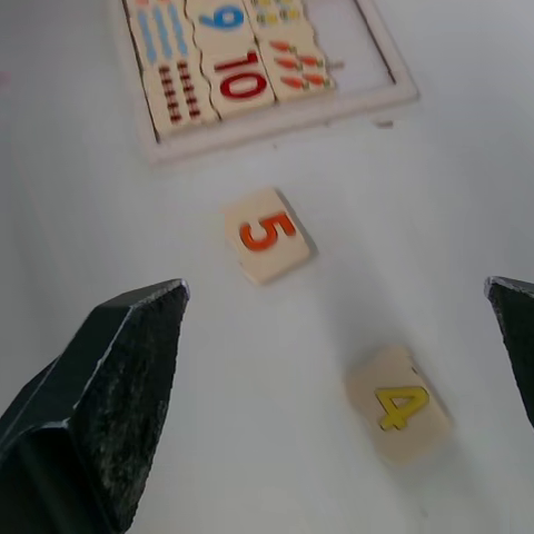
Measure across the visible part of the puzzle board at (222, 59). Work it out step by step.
True size: about 12.6 cm
Opposite edges: (129, 83), (380, 21)
Apparent size = sqrt((380 - 129)^2 + (83 - 21)^2) = 259 px
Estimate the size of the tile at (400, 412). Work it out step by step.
True size: about 3.7 cm
Opposite edges: (369, 360), (423, 451)
Apparent size = sqrt((423 - 369)^2 + (451 - 360)^2) = 106 px
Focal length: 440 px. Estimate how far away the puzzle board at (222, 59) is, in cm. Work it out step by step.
Distance = focal length * true size / apparent size = 440 * 12.6 / 259 = 21.4 cm
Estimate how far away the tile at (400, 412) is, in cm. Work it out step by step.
Distance = focal length * true size / apparent size = 440 * 3.7 / 106 = 15.4 cm
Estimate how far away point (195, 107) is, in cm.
19.6
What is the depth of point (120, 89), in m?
0.200
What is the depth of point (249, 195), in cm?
18.7
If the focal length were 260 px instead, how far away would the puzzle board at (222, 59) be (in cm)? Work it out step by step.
Distance = focal length * true size / apparent size = 260 * 12.6 / 259 = 12.6 cm
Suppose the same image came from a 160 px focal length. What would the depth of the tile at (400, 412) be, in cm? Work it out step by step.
Distance = focal length * true size / apparent size = 160 * 3.7 / 106 = 5.6 cm
